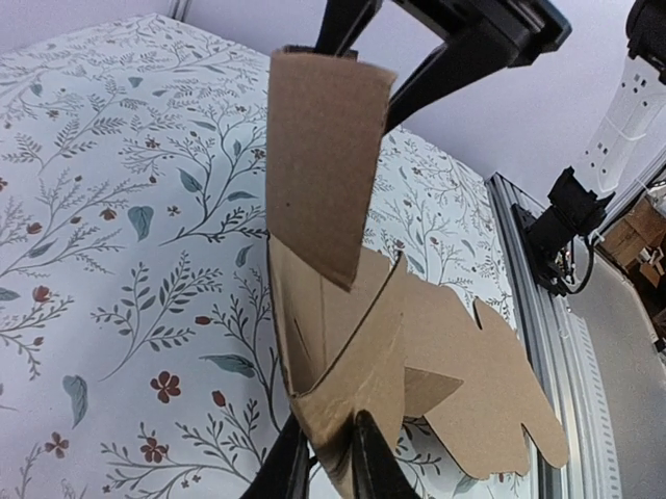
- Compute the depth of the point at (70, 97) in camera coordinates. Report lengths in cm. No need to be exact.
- 28 centimetres.
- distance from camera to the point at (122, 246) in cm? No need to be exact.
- 21 centimetres.
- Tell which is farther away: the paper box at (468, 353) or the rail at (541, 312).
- The rail.
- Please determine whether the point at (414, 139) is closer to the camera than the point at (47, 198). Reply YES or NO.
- NO.
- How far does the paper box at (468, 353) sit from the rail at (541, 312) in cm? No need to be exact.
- 18 centimetres.
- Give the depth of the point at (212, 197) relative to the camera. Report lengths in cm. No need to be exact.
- 27 centimetres.
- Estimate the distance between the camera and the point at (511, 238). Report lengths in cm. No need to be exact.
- 49 centimetres.
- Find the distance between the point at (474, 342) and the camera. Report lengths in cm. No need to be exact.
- 28 centimetres.
